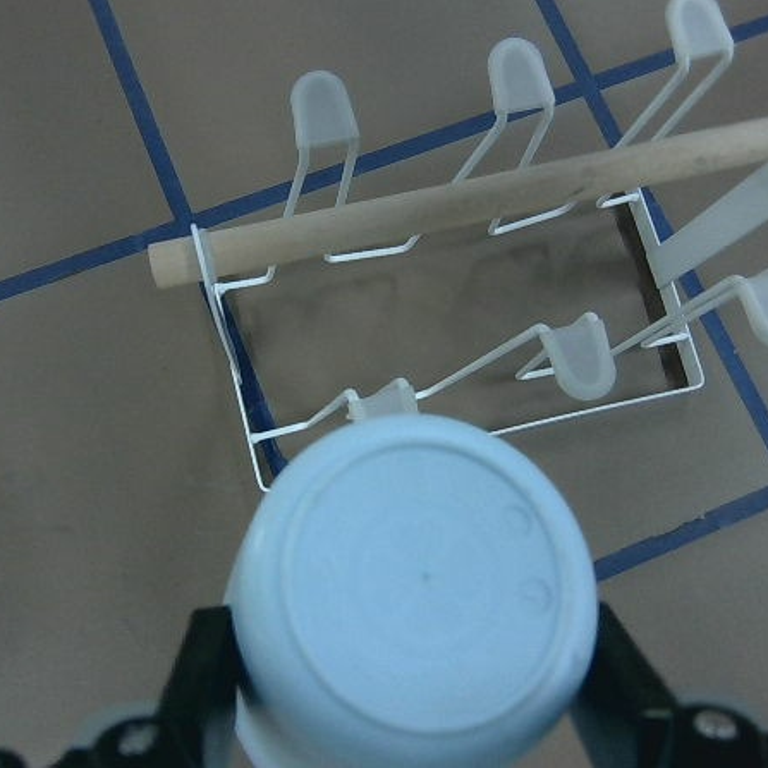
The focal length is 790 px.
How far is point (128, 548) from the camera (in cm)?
38.1
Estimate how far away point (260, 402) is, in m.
0.399
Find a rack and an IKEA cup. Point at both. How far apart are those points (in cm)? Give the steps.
Rack: at (325, 114), depth ≈ 26.5 cm
IKEA cup: at (414, 597), depth ≈ 13.1 cm
Difference across the image ≈ 12.1 cm
Depth difference = 26.5 - 13.1 = 13.4 cm
Distance = sqrt(difference across the image^2 + depth difference^2) = sqrt(12.1^2 + 13.4^2) = 18.1 cm
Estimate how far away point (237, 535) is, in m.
0.385
